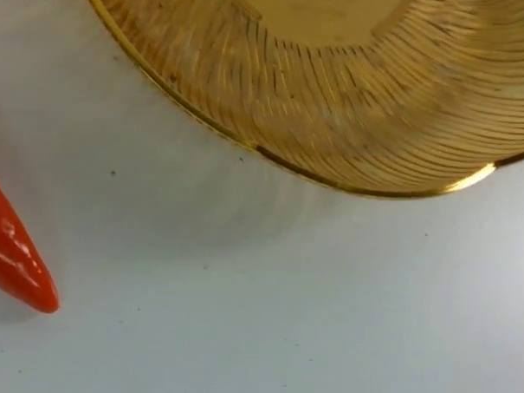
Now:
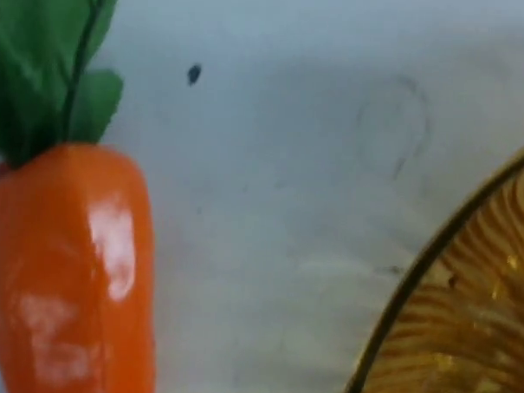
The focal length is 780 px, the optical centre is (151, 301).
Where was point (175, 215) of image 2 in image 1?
out of view
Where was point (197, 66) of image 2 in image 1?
out of view
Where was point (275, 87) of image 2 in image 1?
out of view
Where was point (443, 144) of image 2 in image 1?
out of view
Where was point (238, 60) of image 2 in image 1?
out of view
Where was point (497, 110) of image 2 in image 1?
out of view
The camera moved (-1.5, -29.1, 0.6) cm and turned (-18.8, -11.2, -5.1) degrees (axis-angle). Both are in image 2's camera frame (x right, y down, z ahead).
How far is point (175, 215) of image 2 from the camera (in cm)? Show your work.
Match in image 1: out of view, so can't triangulate
Depth ≈ 20.2 cm
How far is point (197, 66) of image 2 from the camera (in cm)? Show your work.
Match in image 1: out of view, so can't triangulate
Depth ≈ 19.7 cm
